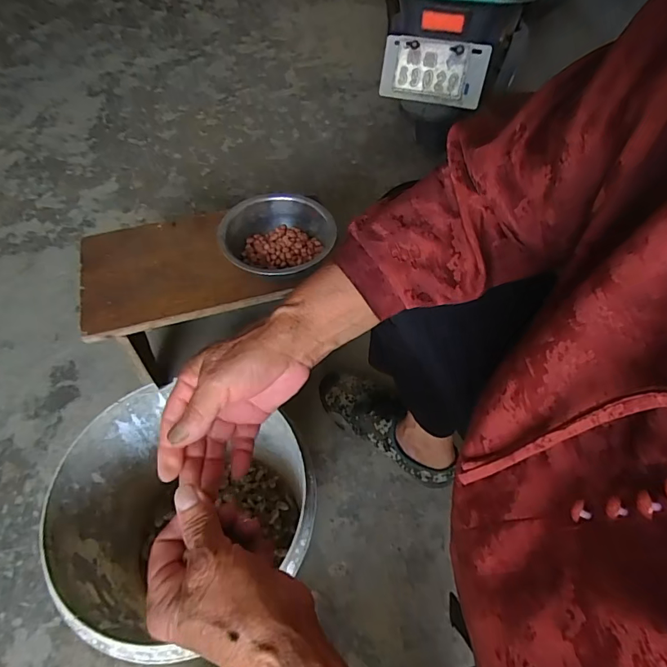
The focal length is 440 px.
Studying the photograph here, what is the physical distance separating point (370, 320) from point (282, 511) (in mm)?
421

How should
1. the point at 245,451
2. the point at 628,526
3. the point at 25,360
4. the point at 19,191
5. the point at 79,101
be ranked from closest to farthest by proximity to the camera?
the point at 628,526
the point at 245,451
the point at 25,360
the point at 19,191
the point at 79,101

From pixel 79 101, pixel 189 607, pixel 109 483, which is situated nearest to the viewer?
pixel 189 607

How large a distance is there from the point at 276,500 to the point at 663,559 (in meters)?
0.555

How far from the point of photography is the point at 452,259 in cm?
34.5

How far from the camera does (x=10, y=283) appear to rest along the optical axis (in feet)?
3.070

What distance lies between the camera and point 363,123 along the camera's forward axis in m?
1.296

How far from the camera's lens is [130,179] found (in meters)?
1.128

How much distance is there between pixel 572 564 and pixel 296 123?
4.336 feet

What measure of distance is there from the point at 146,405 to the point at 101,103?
1247 millimetres

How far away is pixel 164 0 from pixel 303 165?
129.0 cm

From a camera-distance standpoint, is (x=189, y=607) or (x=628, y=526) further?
(x=189, y=607)

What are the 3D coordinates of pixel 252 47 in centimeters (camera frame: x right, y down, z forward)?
(-30.4, -107.9, 159.4)

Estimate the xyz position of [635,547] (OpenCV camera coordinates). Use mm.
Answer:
(134, 95, 197)

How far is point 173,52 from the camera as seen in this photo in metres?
1.577

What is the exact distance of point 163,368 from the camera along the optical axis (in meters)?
0.813

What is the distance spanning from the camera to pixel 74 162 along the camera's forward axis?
1.165m

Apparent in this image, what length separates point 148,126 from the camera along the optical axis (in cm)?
126.8

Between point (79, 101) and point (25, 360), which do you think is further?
point (79, 101)

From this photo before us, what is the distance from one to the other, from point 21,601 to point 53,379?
340 mm

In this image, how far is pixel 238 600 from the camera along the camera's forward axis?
245 millimetres

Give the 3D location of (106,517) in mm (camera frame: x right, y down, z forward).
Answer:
(-275, 223, 548)

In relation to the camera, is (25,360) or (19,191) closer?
(25,360)
